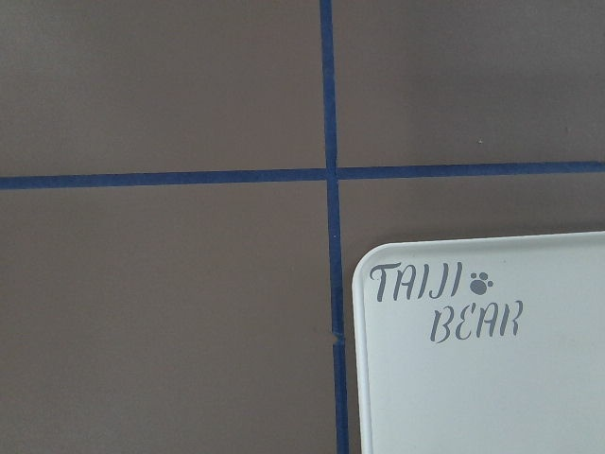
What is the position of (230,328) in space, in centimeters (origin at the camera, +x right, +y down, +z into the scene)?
(-5.9, 8.0, 35.7)

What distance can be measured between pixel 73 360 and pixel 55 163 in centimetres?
15.8

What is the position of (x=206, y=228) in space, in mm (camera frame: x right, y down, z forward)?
(-78, -1, 357)

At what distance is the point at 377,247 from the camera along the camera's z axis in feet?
1.170

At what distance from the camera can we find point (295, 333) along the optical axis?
360mm

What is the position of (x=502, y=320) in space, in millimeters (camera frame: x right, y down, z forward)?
(168, 76, 370)

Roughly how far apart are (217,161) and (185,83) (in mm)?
68

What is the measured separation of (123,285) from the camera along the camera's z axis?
0.352 meters

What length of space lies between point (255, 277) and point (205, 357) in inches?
2.96

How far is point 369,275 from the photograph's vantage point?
362 millimetres

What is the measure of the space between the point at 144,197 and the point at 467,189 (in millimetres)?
268

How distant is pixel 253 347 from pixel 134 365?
9.5 centimetres

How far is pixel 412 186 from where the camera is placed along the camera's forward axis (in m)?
0.369

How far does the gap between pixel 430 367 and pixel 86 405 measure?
0.915 feet

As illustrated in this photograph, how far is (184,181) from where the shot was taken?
356mm

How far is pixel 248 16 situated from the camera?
0.362m

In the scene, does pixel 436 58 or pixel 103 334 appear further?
pixel 436 58

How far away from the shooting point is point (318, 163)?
36.4 centimetres

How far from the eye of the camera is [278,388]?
35.8 cm

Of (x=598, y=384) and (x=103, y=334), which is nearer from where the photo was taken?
(x=103, y=334)
